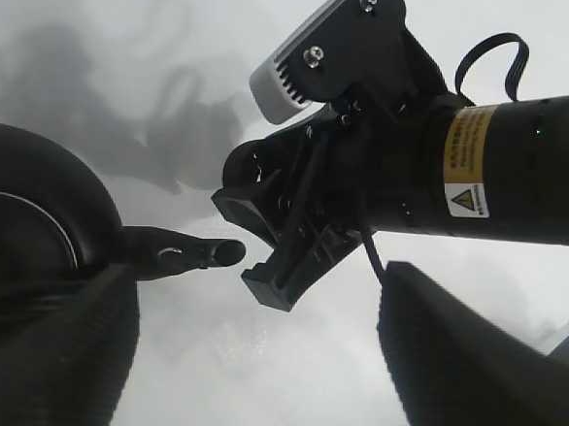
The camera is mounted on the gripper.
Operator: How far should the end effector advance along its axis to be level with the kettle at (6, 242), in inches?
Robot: About 2.9 in.
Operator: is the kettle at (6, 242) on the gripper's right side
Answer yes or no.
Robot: No.
